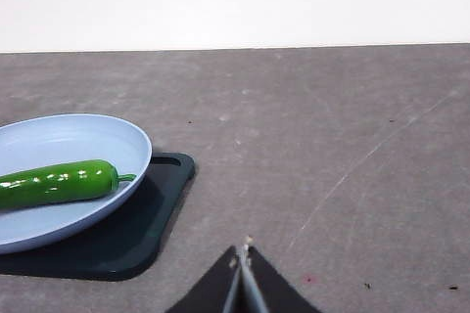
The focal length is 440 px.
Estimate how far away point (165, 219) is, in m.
0.35
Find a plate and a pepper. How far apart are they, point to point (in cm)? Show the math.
Plate: at (31, 144), depth ≈ 45.3 cm
Pepper: at (92, 178), depth ≈ 35.8 cm
Difference across the image ≈ 9.9 cm
Depth difference = 45.3 − 35.8 = 9.5 cm
Straight-line distance = √(difference across the image² + depth difference²) = √(9.9² + 9.5²) = 13.7 cm
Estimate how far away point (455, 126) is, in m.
0.47
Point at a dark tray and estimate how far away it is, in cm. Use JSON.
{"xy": [118, 247], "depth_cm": 32.6}
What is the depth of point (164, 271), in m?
0.31
